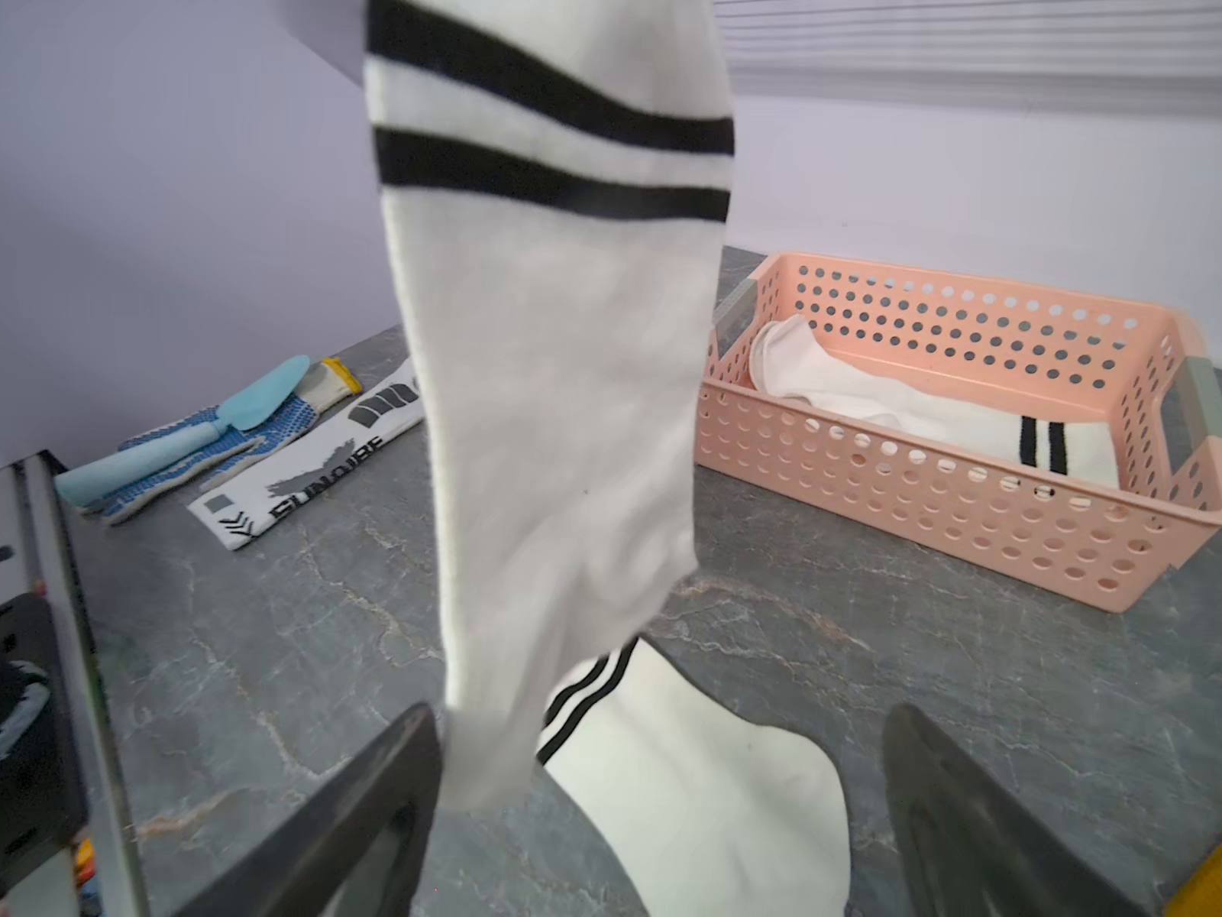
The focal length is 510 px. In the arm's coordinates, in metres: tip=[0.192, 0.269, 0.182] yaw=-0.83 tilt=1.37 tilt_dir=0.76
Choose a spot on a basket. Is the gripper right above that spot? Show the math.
Basket: at (950, 509)
Going straight down, the gripper lands: below the picture
Offset right in the picture ≈ 0.155 m
Offset up in the picture ≈ 0.168 m
Picture right, in the arm's axes = (cos(yaw), sin(yaw)) = (cos(-0.83), sin(-0.83)) = (0.675, -0.738)
Picture up, in the arm's axes = (-sin(yaw), cos(yaw)) = (0.738, 0.675)
Move = offset right × picture right + offset up × picture up = 0.155 × (0.675, -0.738) + 0.168 × (0.738, 0.675) = (0.229, -0.001) m
New position = tip + move = (0.192, 0.269) + (0.229, -0.001) = (0.421, 0.268) m
Distance to move = √(0.229² + (-0.001)²) = 0.229 m
Lined up (within 0.02 m)? 0.229 ≥ 0.02, so no
